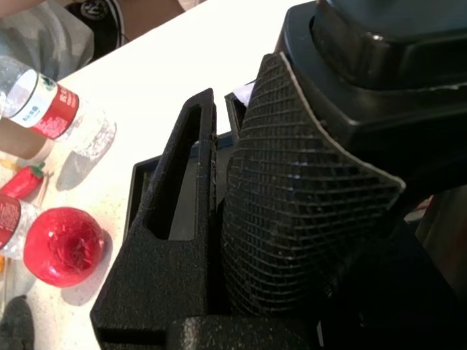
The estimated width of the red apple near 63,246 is 7.9 centimetres.
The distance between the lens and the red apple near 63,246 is 42.2 centimetres.
